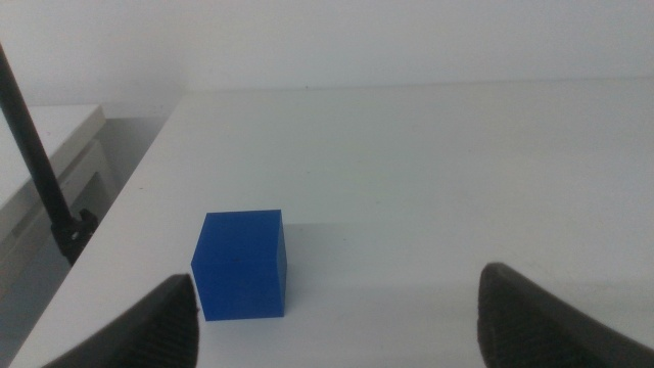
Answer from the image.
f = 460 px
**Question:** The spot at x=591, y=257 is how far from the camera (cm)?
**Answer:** About 33.0 cm

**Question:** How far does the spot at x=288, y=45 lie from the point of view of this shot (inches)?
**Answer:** About 23.0 in

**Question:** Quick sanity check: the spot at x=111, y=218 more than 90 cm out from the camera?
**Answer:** No

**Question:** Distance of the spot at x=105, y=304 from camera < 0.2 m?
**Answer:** No

